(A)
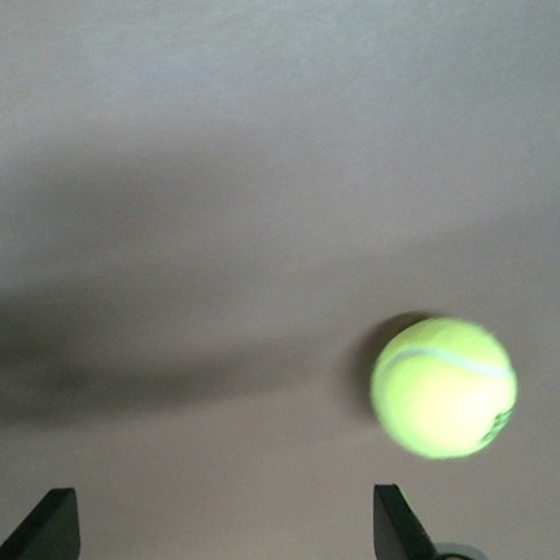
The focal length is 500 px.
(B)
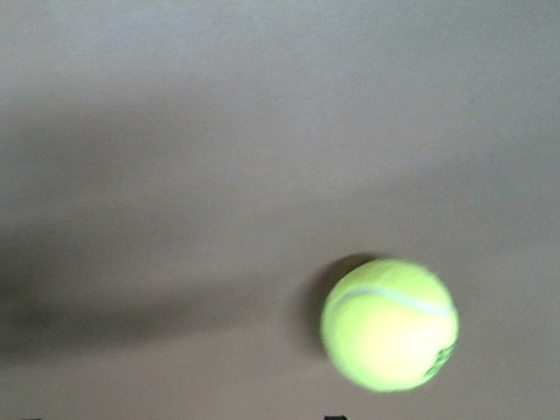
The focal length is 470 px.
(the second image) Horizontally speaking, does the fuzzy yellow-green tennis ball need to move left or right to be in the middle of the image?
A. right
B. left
B. left
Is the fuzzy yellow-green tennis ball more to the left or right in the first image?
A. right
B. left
A. right
